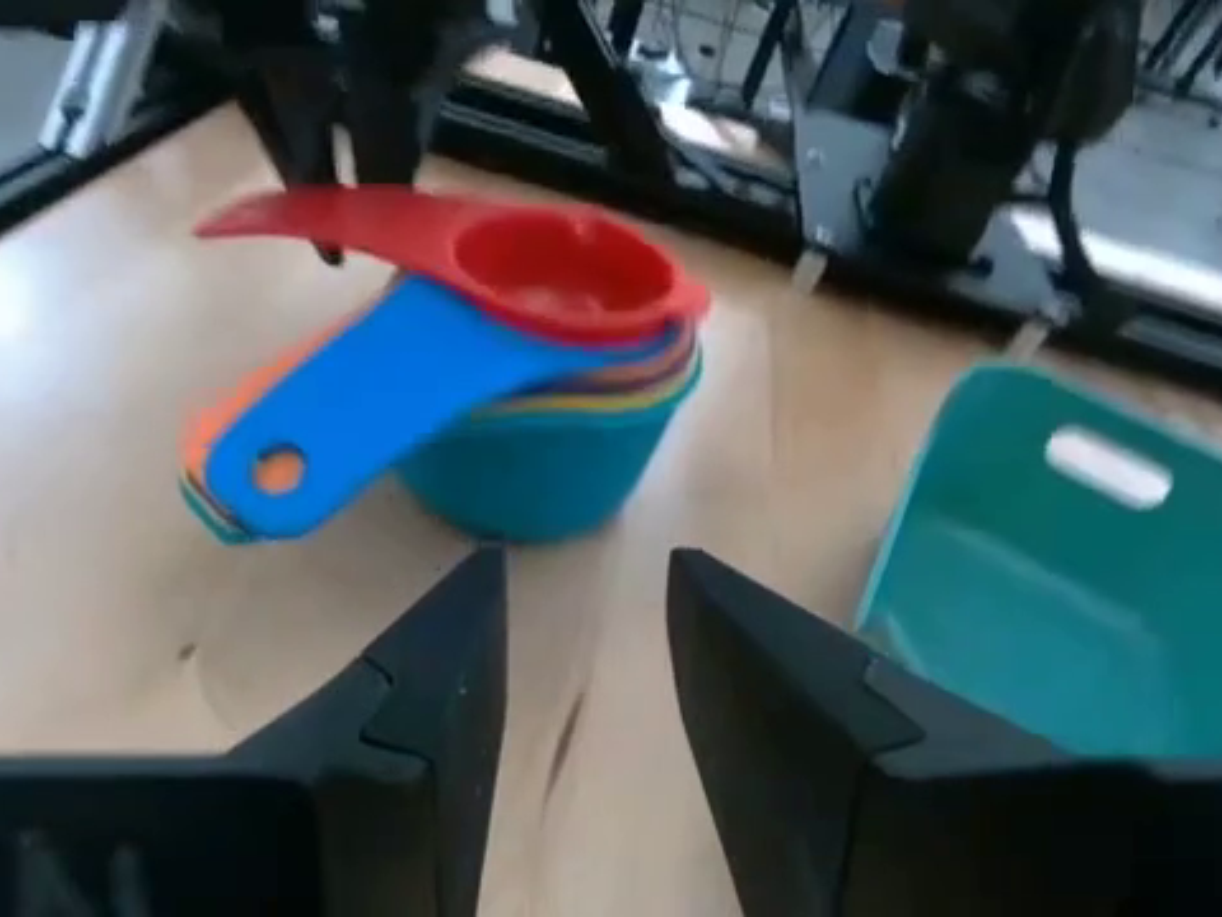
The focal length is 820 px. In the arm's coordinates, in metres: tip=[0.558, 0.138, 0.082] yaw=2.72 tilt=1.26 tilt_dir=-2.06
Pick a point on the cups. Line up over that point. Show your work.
Cups: at (518, 383)
Where the gripper would land: (484, 878)
Offset right in the picture: about -0.006 m (measured in the arm's xy plane; from this camera angle, the point appears right of the landing spot)
Offset up in the picture: about 0.077 m
Picture right, in the arm's axes = (cos(yaw), sin(yaw)) = (cos(2.72), sin(2.72)) = (-0.912, 0.409)
Picture up, in the arm's axes = (-sin(yaw), cos(yaw)) = (-0.409, -0.912)
Move = offset right * picture right + offset up * picture up = -0.006 * (-0.912, 0.409) + 0.077 * (-0.409, -0.912) = (-0.026, -0.073) m
New position = tip + move = (0.558, 0.138) + (-0.026, -0.073) = (0.532, 0.065) m
Length of the move = sqrt((-0.026)^2 + (-0.073)^2) = 0.077 m
Lined up before the move (within 0.02 m)? 0.077 >= 0.02, so no
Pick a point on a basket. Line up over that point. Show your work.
Basket: at (1095, 574)
Where the gripper would land: (484, 878)
Offset right in the picture: about 0.189 m
Offset up in the picture: about 0.102 m
Picture right, in the arm's axes = (cos(yaw), sin(yaw)) = (cos(2.72), sin(2.72)) = (-0.912, 0.409)
Picture up, in the arm's axes = (-sin(yaw), cos(yaw)) = (-0.409, -0.912)
Move = offset right * picture right + offset up * picture up = 0.189 * (-0.912, 0.409) + 0.102 * (-0.409, -0.912) = (-0.214, -0.016) m
New position = tip + move = (0.558, 0.138) + (-0.214, -0.016) = (0.344, 0.122) m
Length of the move = sqrt((-0.214)^2 + (-0.016)^2) = 0.215 m
Lined up before the move (within 0.02 m)? 0.215 >= 0.02, so no
